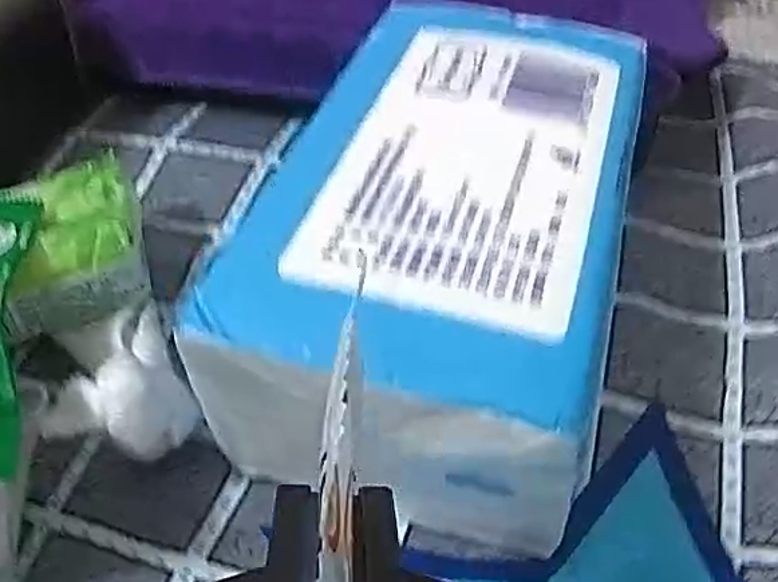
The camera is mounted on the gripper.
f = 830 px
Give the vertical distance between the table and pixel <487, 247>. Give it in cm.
5.6cm.
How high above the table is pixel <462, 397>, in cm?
5.3cm.
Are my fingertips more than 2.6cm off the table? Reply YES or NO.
YES.
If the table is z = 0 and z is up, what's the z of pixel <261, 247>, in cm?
5.4cm.
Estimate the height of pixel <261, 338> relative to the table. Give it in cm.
5.3cm.
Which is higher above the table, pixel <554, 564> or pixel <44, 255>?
Pixel <44, 255>.
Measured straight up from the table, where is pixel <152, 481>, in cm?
0.0cm.
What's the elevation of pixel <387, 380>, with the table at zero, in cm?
5.3cm.
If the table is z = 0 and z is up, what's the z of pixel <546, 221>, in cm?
5.6cm.
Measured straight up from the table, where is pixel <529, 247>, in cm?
5.6cm.
